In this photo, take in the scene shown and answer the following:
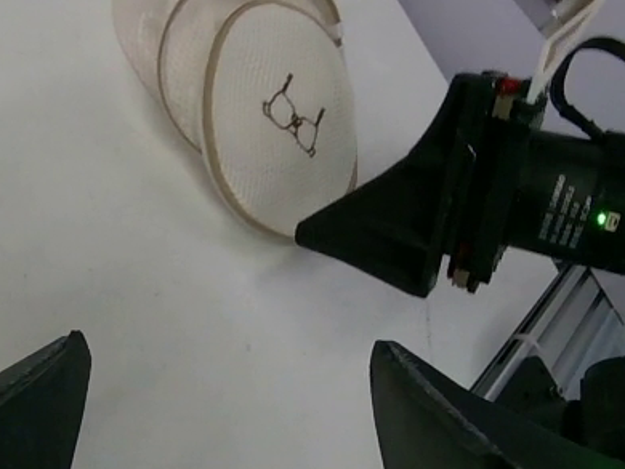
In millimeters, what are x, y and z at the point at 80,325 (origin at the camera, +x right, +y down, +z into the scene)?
(-123, 48, 321)

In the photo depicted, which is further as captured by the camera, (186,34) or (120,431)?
(186,34)

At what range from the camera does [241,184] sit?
0.400 metres

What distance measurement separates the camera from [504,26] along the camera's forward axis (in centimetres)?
67.6

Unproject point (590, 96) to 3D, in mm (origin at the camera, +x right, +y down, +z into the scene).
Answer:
(274, -135, 657)

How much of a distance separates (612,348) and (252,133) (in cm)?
50.2

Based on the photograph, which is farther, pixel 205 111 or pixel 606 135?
pixel 205 111

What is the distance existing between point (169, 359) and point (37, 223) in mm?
104

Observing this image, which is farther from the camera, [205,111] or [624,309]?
[624,309]

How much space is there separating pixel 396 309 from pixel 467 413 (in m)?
0.400

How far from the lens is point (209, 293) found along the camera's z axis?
0.383 meters

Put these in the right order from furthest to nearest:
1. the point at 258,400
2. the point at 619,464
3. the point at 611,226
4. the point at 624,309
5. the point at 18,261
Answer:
the point at 624,309 > the point at 258,400 > the point at 18,261 > the point at 611,226 > the point at 619,464

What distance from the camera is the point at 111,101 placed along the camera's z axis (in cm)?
39.0

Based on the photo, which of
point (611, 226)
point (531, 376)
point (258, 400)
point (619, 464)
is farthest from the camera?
point (531, 376)

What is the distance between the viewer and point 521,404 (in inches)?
21.04

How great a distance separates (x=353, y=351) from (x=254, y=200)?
13.0 cm

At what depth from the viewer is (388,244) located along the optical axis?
0.310 m

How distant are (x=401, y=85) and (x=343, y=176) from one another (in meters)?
0.185

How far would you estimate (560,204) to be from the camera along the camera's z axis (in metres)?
0.280

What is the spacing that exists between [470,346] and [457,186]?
0.951ft

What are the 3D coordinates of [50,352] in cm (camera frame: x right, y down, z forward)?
(-5.5, 2.5, 12.5)

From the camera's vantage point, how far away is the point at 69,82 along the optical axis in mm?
375

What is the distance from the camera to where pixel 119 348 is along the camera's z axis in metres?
0.331
